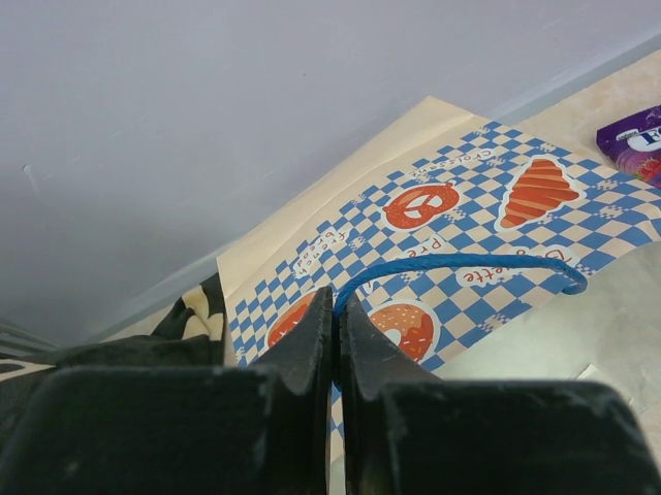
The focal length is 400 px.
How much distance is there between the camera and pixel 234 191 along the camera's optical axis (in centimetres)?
51.8

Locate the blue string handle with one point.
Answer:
(465,263)

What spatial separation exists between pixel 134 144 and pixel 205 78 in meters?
0.105

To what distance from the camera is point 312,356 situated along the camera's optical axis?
86 millimetres

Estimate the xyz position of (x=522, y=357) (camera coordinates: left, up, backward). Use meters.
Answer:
(-0.188, -0.111, -0.406)

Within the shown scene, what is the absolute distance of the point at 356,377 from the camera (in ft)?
0.236

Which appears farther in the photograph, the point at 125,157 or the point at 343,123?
the point at 343,123

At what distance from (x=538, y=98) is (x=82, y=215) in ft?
1.981

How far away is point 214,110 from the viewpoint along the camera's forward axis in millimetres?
425

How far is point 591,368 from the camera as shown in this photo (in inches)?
15.03

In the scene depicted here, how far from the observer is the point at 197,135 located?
1.449ft

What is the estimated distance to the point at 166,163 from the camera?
0.455m

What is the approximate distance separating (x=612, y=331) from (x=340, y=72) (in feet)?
1.261

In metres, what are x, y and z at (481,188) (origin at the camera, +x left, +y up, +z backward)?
(-0.100, 0.041, -0.275)

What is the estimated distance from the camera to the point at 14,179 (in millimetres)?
409

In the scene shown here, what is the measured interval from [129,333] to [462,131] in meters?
0.527

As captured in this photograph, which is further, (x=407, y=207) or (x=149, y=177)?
(x=149, y=177)

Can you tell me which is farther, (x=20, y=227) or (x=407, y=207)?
(x=20, y=227)
